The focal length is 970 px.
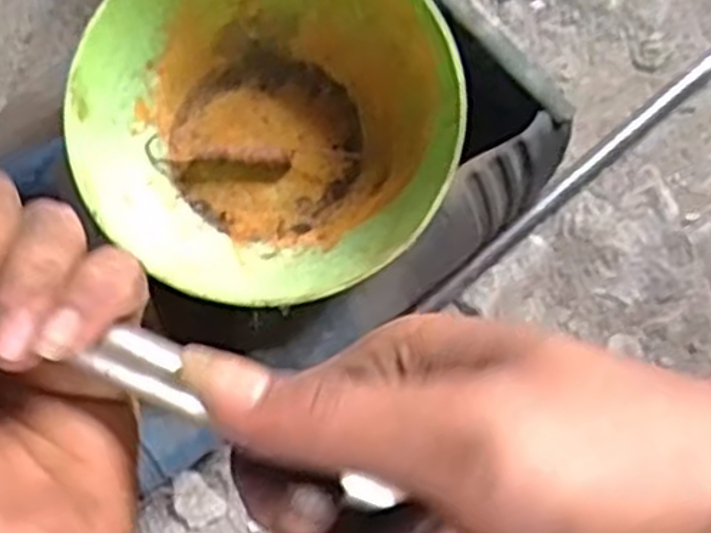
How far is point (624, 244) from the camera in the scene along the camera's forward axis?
0.62 m

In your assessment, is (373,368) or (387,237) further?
(387,237)

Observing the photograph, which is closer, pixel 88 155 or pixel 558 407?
pixel 558 407

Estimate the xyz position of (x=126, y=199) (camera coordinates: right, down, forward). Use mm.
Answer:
(-120, -35, 502)

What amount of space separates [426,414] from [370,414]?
12mm

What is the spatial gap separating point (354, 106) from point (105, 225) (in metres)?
0.16

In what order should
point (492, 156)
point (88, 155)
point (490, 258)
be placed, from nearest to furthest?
point (88, 155) < point (492, 156) < point (490, 258)

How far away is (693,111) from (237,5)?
1.008 feet

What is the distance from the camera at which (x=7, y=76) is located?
608mm

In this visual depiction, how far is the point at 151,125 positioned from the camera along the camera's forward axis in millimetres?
534

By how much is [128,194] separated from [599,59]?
335mm

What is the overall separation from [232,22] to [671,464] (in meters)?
0.40

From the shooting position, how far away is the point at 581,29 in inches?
26.41

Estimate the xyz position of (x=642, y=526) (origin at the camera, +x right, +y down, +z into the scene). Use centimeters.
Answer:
(5.5, 5.1, 19.7)

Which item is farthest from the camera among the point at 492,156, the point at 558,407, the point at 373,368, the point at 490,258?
the point at 490,258

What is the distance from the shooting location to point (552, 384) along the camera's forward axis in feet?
0.68

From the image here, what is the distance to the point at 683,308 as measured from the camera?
0.62 metres

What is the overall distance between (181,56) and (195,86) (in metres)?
0.02

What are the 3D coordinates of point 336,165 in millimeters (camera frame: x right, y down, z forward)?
(-12, -56, 546)

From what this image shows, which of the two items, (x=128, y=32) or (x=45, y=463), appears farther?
(x=128, y=32)

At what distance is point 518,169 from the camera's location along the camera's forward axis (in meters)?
0.55

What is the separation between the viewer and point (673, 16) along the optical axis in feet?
2.23

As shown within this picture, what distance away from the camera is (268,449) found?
8.24 inches
